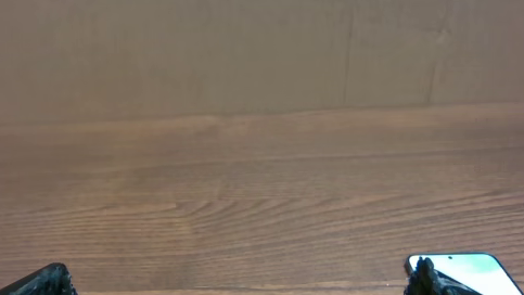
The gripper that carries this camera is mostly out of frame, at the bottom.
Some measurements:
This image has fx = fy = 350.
<question>If I'm looking through this camera, how far away is the phone at pixel x=475, y=270? (in centimetres)</question>
<answer>approx. 28.9cm</answer>
<question>For alignment with the phone at pixel x=475, y=270, is a rightward move of the end effector required? (yes/no)</question>
<answer>yes</answer>
